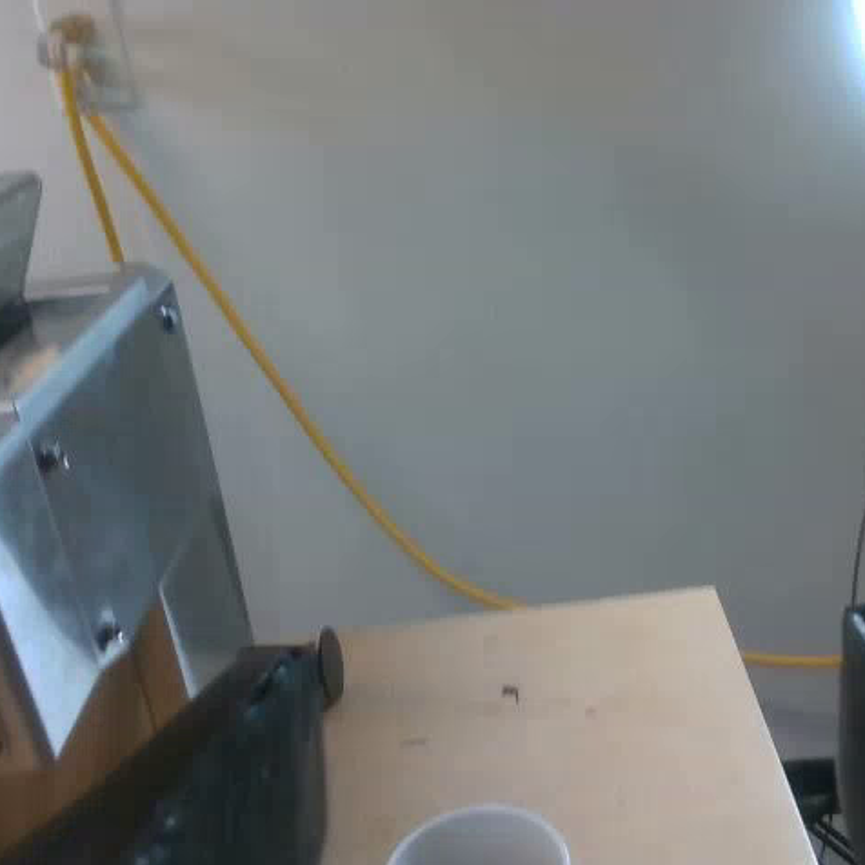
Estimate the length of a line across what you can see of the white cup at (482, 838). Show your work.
Physical span ≈ 6.9 cm
Opposite edges: (406, 838), (562, 838)
Span in pixels = 562 − 406 = 156 px
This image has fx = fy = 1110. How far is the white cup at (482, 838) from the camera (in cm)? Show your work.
Distance from the camera = focal length × physical span / span in pixels = 1110 × 6.9 / 156 = 49.1 cm
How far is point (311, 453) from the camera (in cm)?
130.2
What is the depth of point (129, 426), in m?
0.461
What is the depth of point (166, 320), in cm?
52.7
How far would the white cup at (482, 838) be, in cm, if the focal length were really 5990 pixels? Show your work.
Distance from the camera = focal length × physical span / span in pixels = 5990 × 6.9 / 156 = 264.9 cm
